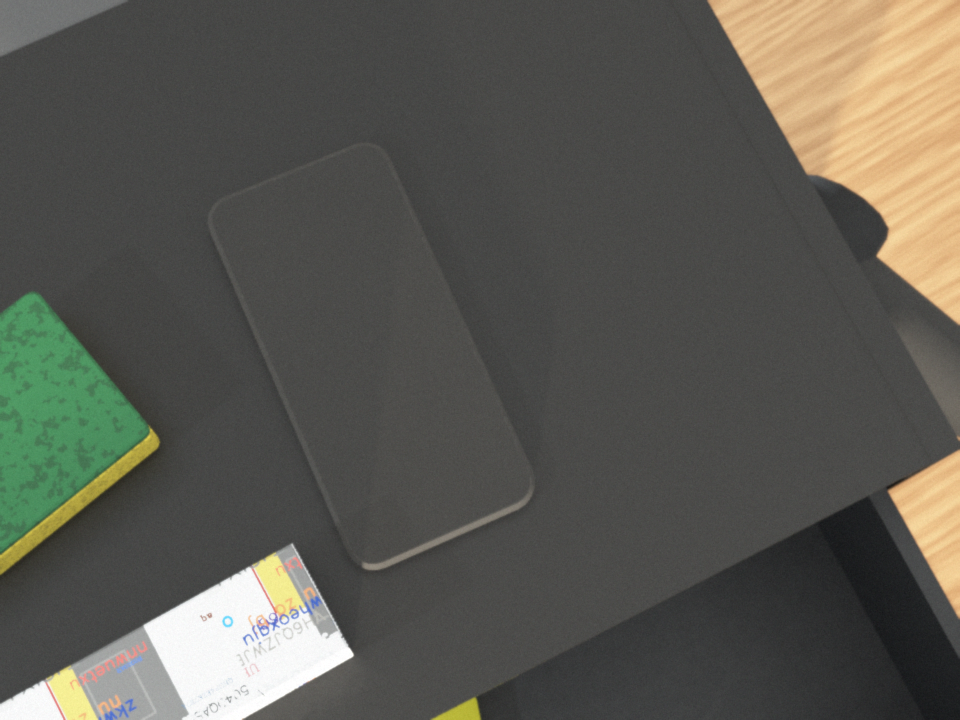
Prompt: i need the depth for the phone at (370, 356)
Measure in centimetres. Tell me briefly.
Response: 64.5 cm, roughly.

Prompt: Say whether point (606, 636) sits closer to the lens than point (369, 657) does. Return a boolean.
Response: False

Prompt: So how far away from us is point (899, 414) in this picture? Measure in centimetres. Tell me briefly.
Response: About 65.5 cm.

